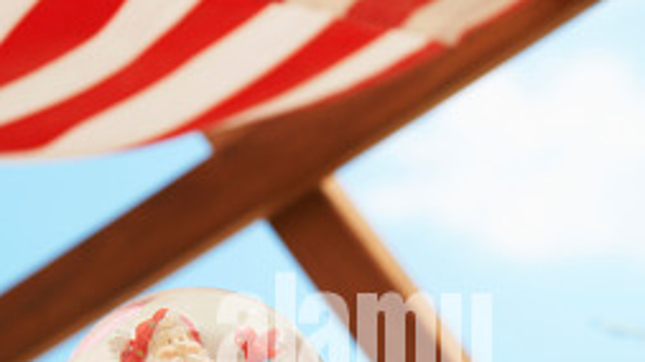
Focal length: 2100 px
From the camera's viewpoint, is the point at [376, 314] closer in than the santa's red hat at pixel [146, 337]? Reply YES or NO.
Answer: NO
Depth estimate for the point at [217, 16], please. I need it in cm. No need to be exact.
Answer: 66 cm
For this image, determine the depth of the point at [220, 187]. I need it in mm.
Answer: 789 mm
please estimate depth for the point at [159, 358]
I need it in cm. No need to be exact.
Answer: 44 cm
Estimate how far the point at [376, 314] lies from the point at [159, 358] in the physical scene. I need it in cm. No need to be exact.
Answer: 35 cm
